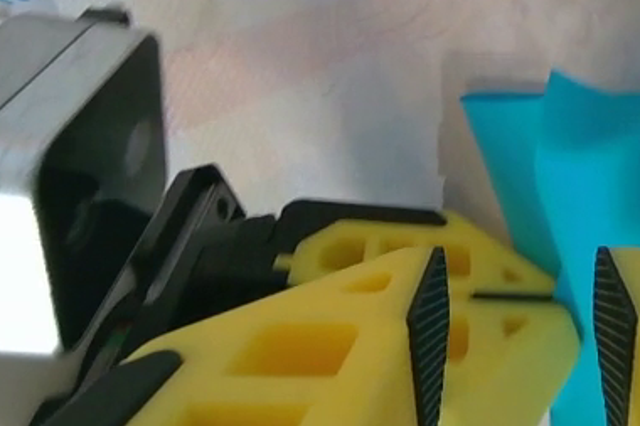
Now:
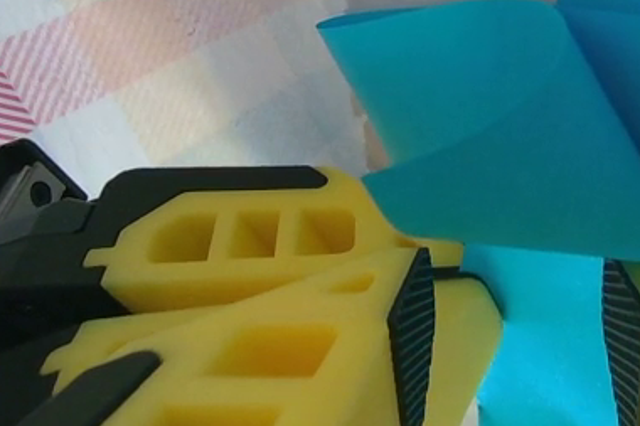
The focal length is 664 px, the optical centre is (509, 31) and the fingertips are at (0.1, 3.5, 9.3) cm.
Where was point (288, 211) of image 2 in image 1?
[419, 241]
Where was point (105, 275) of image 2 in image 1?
[290, 274]
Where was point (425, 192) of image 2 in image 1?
[526, 233]
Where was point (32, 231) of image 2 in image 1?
[235, 238]
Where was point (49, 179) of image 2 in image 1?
[227, 195]
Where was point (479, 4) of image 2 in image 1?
[592, 97]
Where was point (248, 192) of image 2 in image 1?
[388, 224]
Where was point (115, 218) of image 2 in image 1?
[292, 234]
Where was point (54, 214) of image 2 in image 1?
[248, 227]
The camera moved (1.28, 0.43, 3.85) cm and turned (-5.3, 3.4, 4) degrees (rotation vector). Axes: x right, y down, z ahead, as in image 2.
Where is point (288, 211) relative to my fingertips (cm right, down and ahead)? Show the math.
Match in image 1: (419, 241)
Lens distortion: small
Corrected for the turn = (419, 241) rotated by (5.3, -3.4, -4) degrees = (394, 184)
Parallax in x = 394 - 288 = 106 px
Pixels from centre = 394 - 509 = -115 px
Depth = (focal length × move right - pixels from centre × move ahead) / parallax = (664 × 1.28 - (-115) × 3.85) / 106 = (849.92 - (-442.75)) / 106 = 1292.67 / 106 = 12.2 cm
Right of the camera = (x - centre x) × depth / focal length = (288 - 509) × 12.2 / 664 = -4.1 cm
Down from the camera = (y - centre y) × depth / focal length = (211 - 31) × 12.2 / 664 = 3.3 cm
From the fingertips = (right, down, depth) - fingertips = (-4.1, 3.3, 12.2) - (0.1, 3.5, 9.3) = (-4.2, -0.2, 2.9) cm
Between the fingers? no
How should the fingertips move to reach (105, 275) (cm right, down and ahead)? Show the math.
Match in image 1: (290, 274)
Lens distortion: small
Corrected for the turn = (290, 274) rotated by (5.3, -3.4, -4) degrees = (268, 226)
Parallax in x = 268 - 105 = 163 px
Pixels from centre = 268 - 509 = -241 px
Depth = (focal length × move right - pixels from centre × move ahead) / parallax = (664 × 1.28 - (-241) × 3.85) / 163 = (849.92 - (-927.85)) / 163 = 1777.77 / 163 = 10.9 cm
Right of the camera = (x - centre x) × depth / focal length = (105 - 509) × 10.9 / 664 = -6.6 cm
Down from the camera = (y - centre y) × depth / focal length = (275 - 31) × 10.9 / 664 = 4.0 cm
From the fingertips = (right, down, depth) - fingertips = (-6.6, 4.0, 10.9) - (0.1, 3.5, 9.3) = (-6.7, 0.5, 1.6) cm
Between the fingers? no
